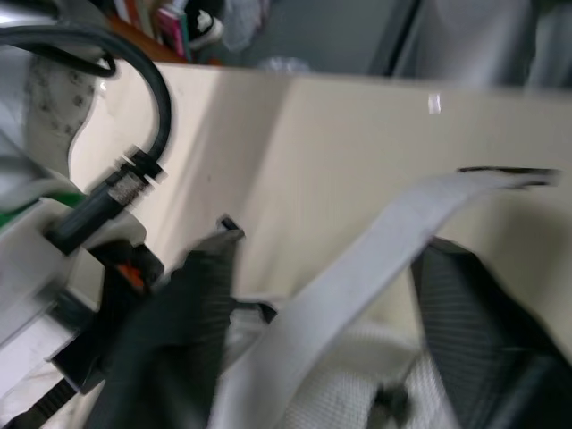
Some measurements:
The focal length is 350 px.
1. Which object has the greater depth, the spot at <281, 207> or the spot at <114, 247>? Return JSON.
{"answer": "spot at <281, 207>"}
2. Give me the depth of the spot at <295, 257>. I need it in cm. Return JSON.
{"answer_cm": 17.1}
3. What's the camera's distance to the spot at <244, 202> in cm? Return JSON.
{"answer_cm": 21.2}
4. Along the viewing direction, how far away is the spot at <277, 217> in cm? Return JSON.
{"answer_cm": 19.1}
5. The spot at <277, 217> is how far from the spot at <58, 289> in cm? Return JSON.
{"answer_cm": 11.4}
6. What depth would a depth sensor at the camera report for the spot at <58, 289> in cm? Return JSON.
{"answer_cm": 9.3}
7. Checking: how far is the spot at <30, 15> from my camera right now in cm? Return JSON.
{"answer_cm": 11.7}
